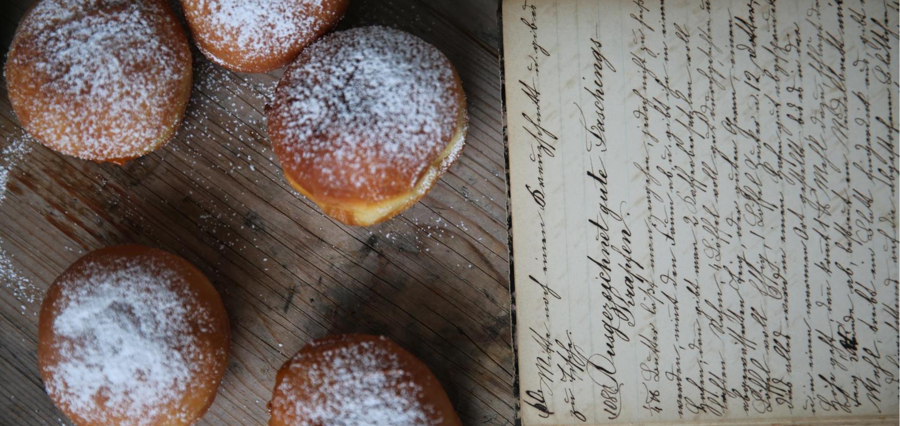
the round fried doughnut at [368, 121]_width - 7 centimeters.
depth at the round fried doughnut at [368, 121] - 26 centimeters.
